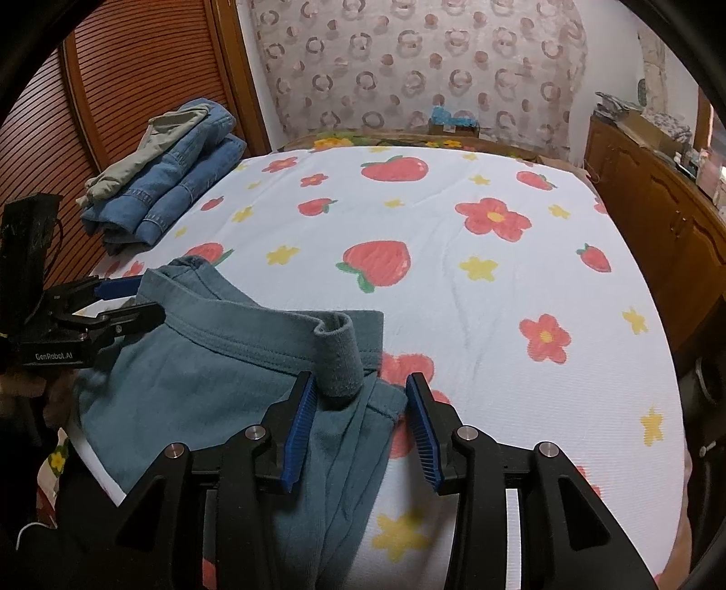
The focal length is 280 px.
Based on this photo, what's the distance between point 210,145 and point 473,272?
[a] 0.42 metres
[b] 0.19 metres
[a] 0.42 metres

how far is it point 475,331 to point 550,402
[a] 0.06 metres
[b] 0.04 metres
[a] 0.06 metres

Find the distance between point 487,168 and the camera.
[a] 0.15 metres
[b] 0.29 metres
[b] 0.29 metres

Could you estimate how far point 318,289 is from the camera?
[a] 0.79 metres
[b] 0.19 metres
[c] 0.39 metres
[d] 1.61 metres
[b] 0.19 metres

